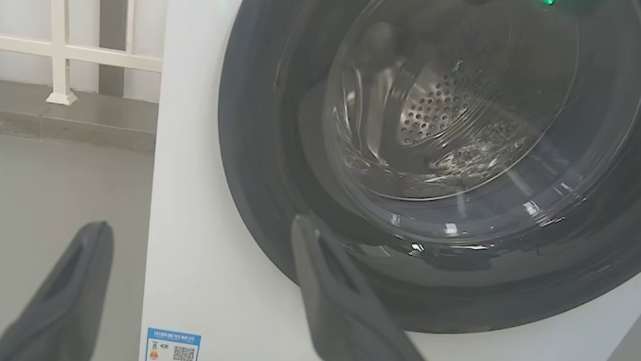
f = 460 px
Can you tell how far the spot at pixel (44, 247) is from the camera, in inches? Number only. 31.8
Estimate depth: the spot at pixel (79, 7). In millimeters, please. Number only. 1170
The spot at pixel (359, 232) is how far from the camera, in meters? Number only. 0.504
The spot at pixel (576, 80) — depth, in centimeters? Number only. 51.8
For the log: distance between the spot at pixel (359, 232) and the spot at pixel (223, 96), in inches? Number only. 8.0
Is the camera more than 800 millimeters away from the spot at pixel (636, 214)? Nope.
